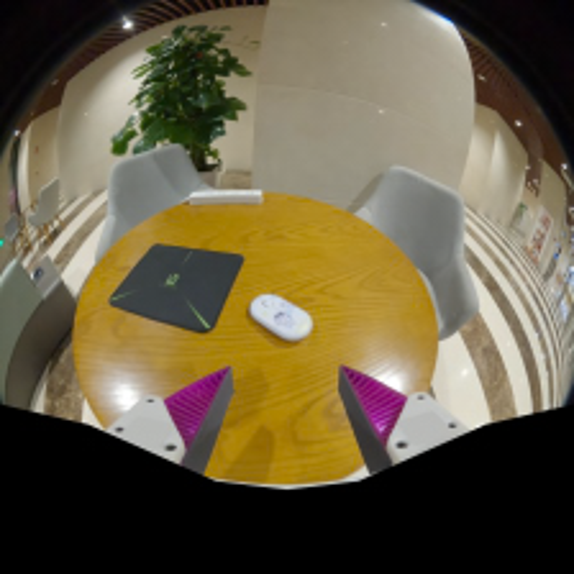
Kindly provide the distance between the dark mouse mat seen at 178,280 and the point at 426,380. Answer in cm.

About 49.1 centimetres.

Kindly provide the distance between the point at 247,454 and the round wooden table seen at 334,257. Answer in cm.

About 42.7 centimetres.

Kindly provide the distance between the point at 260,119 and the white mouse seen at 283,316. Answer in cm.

About 97.0 centimetres.

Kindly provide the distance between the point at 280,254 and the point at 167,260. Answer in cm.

About 25.5 centimetres.

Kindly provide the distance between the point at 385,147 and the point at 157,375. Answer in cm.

About 136.7 centimetres.

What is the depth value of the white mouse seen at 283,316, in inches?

About 13.5 inches.

